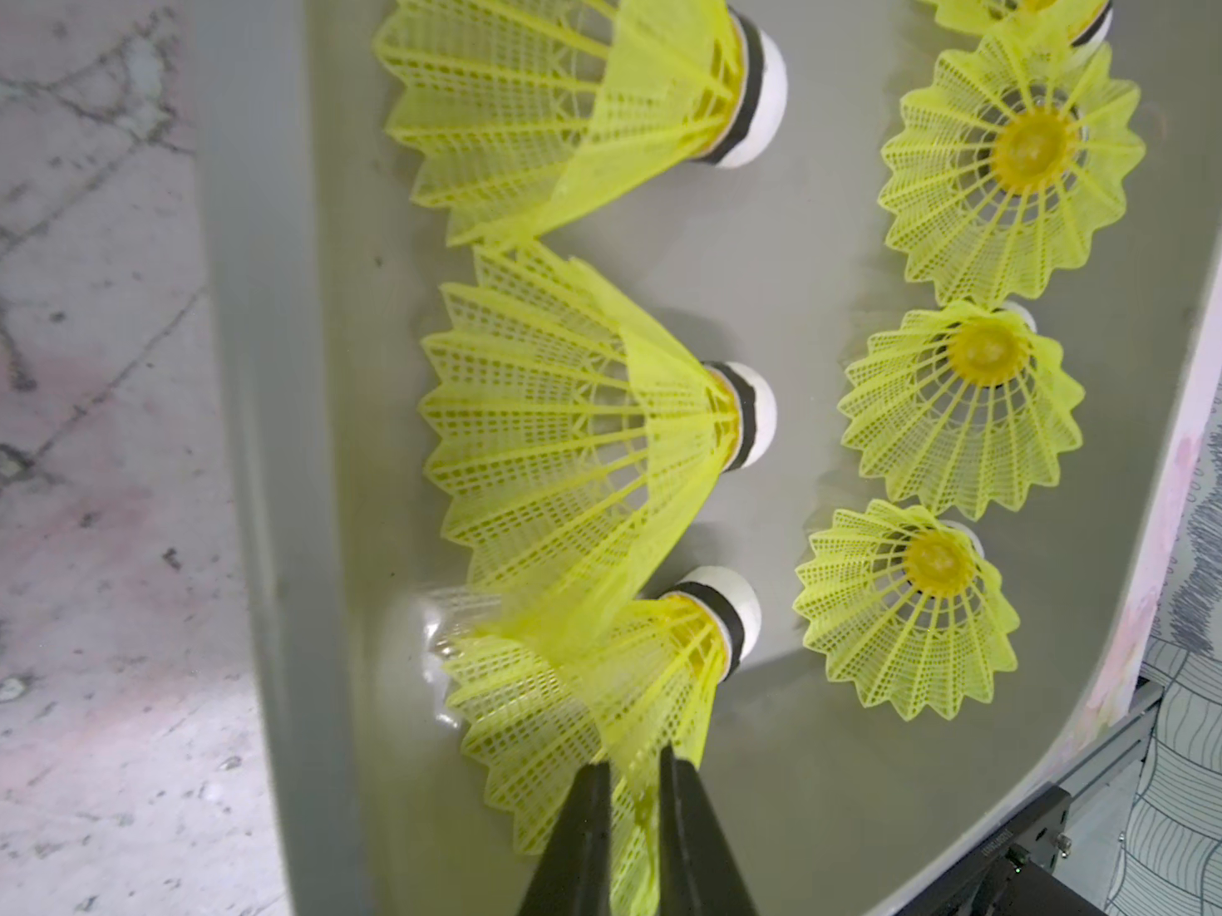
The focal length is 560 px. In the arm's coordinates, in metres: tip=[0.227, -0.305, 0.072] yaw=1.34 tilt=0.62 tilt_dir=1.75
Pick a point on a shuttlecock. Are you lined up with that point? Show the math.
Shuttlecock: pixel (910, 616)
Where the gripper would land if lowered vertically: (635, 796)
Error right in the image ~ 0.139 m
Error up in the image ~ -0.020 m, ignoring height (the point only appears above the landing spot because of the viewpoint)
Image right, in the arm's axes = (cos(yaw), sin(yaw)) = (cos(1.34), sin(1.34)) = (0.229, 0.973)
Image up, in the arm's axes = (-sin(yaw), cos(yaw)) = (-0.973, 0.229)
Move = error right * image right + error up * image up = 0.139 * (0.229, 0.973) + (-0.020) * (-0.973, 0.229) = (0.051, 0.131) m
New position = tip + move = (0.227, -0.305) + (0.051, 0.131) = (0.278, -0.174) m
Length of the move = sqrt(0.051**2 + 0.131**2) = 0.141 m
Lined up (within 0.02 m)? 0.141 >= 0.02, so no
